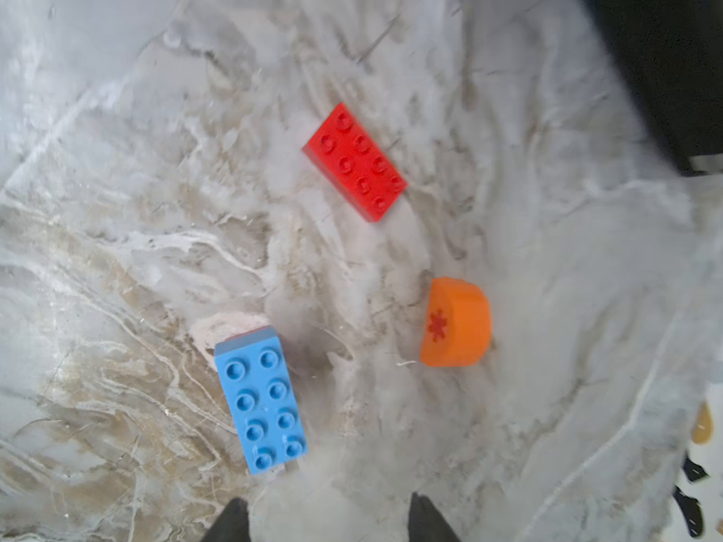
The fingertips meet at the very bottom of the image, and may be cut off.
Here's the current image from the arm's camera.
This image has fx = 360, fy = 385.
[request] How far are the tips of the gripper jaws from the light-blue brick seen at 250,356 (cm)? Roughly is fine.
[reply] 9
